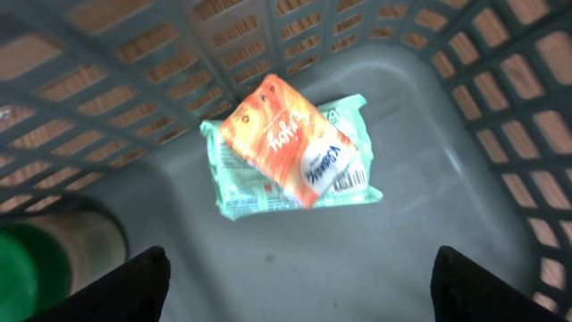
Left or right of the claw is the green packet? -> Left.
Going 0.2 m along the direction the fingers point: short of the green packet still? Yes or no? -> No.
